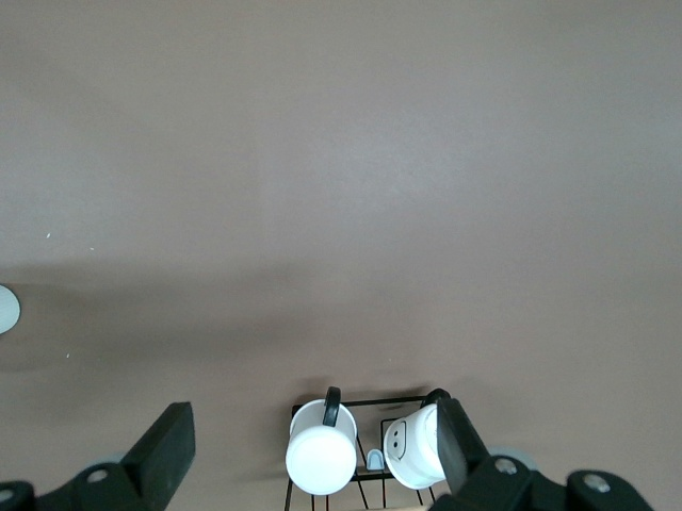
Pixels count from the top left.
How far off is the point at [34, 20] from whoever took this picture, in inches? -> About 22.0 in.
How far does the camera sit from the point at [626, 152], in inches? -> 24.0 in, roughly.
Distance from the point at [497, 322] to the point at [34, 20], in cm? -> My estimate is 78.8 cm.
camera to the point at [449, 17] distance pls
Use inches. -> About 22.7 in from the camera.
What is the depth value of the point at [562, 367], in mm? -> It's roughly 652 mm from the lens.
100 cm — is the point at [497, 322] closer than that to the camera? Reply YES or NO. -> YES
